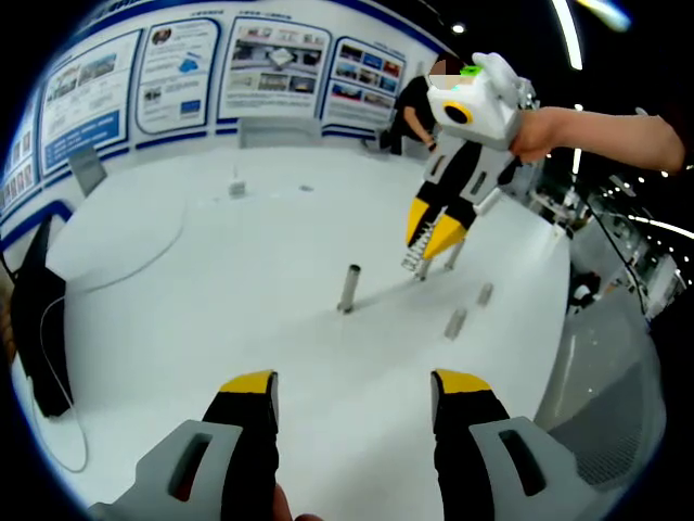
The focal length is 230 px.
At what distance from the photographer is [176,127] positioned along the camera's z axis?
1220mm

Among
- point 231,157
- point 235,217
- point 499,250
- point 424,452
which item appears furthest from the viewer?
point 231,157

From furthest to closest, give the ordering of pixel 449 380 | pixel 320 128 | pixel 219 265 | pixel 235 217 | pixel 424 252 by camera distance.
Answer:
pixel 320 128, pixel 235 217, pixel 219 265, pixel 424 252, pixel 449 380

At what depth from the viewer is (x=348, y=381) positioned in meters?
0.18

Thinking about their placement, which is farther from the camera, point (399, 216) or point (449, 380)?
point (399, 216)

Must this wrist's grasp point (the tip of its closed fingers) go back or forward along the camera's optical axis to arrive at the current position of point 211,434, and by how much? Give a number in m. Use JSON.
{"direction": "back", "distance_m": 0.071}

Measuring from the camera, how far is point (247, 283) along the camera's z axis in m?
0.24

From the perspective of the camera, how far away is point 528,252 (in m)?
0.53

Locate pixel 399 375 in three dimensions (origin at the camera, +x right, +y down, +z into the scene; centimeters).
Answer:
(4.4, 10.0, 19.1)

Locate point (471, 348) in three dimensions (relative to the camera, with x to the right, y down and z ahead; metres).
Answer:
(0.138, 0.096, 0.227)

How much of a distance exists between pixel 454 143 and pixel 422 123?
1.41 meters

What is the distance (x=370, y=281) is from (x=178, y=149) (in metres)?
2.08

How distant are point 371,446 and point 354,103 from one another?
262.5 cm

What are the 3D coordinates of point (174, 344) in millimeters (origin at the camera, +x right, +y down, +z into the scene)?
(-165, 74, 159)

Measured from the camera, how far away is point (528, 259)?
0.48 m

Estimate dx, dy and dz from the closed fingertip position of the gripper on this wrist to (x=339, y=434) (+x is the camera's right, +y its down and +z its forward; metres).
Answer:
(-0.012, 0.068, 0.023)

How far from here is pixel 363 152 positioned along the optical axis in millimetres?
1015

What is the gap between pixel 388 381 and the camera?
0.606ft

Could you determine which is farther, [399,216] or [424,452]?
[399,216]

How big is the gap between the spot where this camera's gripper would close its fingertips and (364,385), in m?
0.08

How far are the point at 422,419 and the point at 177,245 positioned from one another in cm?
36.8

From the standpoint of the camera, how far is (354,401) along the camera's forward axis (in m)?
0.17

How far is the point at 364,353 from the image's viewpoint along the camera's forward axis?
8.07 inches

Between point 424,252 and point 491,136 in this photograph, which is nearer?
point 491,136

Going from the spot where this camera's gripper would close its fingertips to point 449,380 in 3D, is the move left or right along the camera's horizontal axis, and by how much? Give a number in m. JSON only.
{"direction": "right", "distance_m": 0.041}

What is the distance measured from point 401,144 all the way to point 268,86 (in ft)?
4.27

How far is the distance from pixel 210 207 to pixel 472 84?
0.44 metres
